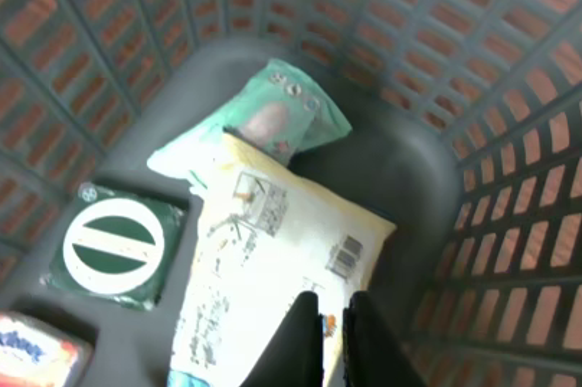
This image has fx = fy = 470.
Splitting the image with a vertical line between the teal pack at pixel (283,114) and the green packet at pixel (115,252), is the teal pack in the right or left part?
right

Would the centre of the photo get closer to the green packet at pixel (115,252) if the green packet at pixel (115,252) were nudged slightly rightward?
yes

